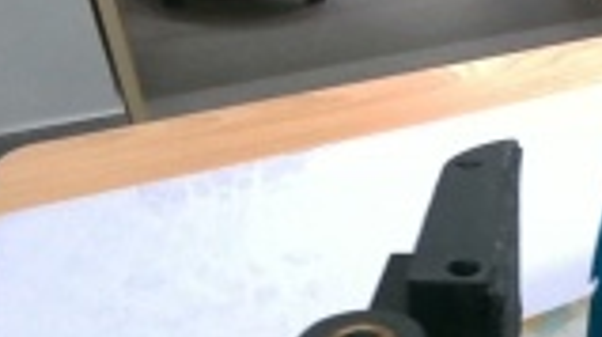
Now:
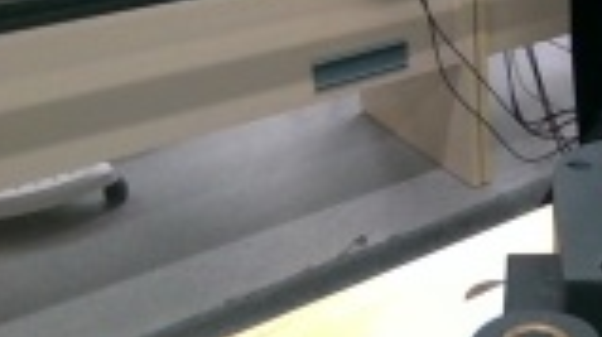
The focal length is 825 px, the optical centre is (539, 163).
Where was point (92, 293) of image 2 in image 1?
[297, 73]
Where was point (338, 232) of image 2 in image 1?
hidden
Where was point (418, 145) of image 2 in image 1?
out of view
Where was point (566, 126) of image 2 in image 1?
out of view
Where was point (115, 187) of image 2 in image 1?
out of view
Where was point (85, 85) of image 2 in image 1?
out of view
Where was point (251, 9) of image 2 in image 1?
out of view
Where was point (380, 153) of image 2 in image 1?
out of view
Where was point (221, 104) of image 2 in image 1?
out of view
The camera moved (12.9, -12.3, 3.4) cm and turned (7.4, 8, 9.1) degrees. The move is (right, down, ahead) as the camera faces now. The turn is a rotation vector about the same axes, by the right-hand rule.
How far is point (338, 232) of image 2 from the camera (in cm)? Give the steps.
In image 1: hidden, so can't triangulate
Estimated depth ≈ 178.4 cm
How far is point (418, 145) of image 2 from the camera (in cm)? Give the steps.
In image 1: out of view, so can't triangulate
Estimated depth ≈ 211.6 cm
